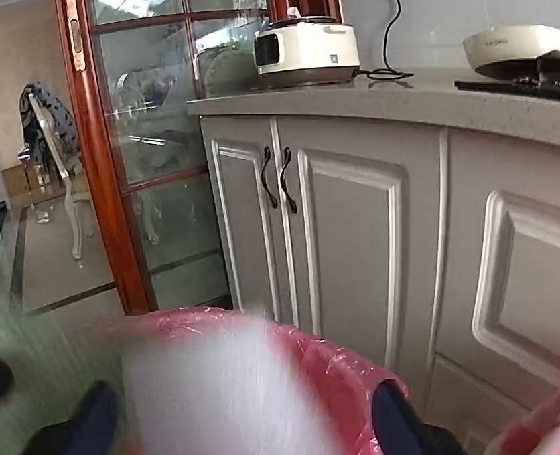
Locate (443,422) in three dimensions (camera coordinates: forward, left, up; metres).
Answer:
(0.577, -0.270, -0.303)

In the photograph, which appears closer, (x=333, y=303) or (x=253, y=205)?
(x=333, y=303)

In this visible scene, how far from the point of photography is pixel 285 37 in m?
0.97

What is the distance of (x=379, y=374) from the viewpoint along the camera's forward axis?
0.654 feet

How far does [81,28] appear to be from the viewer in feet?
3.12

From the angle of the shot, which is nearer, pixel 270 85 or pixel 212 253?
pixel 270 85

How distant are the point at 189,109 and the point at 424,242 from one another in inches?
29.41

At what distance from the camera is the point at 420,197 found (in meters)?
0.52

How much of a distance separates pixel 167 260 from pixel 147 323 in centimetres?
107.4

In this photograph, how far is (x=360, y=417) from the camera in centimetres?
17.5

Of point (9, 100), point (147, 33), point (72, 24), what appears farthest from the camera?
point (9, 100)

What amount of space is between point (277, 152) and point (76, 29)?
69.2 cm

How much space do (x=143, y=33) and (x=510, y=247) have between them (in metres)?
1.12

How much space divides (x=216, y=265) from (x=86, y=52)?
0.82 m

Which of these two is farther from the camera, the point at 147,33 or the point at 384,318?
the point at 147,33

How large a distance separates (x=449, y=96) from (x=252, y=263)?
726 millimetres

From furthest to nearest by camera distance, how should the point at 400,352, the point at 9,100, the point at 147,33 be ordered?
the point at 9,100
the point at 147,33
the point at 400,352

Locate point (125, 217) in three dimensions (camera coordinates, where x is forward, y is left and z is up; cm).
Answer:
(114.9, 44.6, 3.8)

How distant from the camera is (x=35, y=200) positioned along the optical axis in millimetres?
4127

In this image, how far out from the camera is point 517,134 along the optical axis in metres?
0.35

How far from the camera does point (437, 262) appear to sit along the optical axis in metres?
0.52

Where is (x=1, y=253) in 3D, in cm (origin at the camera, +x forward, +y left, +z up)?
(263.6, 211.0, -13.3)

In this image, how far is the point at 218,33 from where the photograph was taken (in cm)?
122.6
